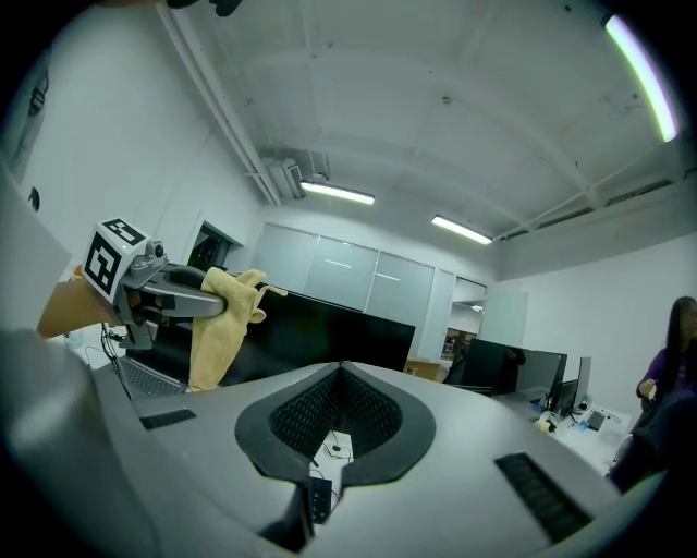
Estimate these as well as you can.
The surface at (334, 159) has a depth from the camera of 2.61 m.
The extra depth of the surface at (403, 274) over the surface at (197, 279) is 2.79 m.
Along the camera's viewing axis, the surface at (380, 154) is 2.14 m out.
